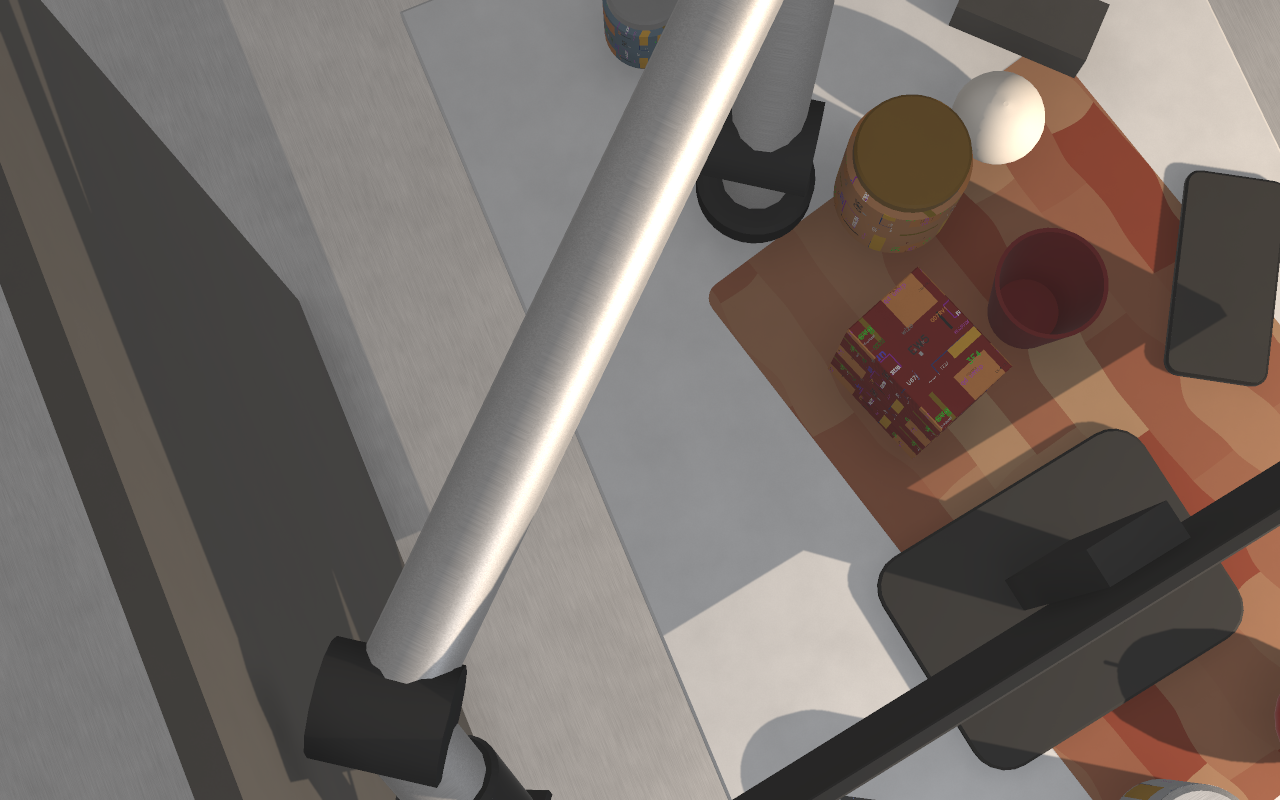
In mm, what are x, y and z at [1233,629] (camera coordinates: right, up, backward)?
(417, -161, -1412)

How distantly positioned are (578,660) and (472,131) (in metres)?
0.807

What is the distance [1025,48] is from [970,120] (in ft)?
0.295

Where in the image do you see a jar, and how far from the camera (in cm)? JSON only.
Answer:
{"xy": [902, 173], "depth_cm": 134.6}

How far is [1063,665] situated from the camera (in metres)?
1.409

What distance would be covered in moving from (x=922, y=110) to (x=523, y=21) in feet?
1.058

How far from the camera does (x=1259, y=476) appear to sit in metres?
1.337

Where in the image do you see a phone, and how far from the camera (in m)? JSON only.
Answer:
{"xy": [1224, 279], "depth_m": 1.452}

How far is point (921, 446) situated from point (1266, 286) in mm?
291

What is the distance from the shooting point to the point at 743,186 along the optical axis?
4.546ft

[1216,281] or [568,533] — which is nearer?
[1216,281]

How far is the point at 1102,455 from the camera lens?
143.1cm

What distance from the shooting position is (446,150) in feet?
7.280

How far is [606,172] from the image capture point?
3.407 ft

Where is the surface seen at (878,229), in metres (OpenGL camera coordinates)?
(0.166, 0.119, -1.404)

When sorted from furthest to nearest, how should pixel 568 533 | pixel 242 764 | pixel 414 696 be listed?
pixel 568 533 → pixel 414 696 → pixel 242 764

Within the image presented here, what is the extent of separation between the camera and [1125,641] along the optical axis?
141.1cm

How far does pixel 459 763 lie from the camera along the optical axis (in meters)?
1.072

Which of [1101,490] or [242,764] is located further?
[1101,490]
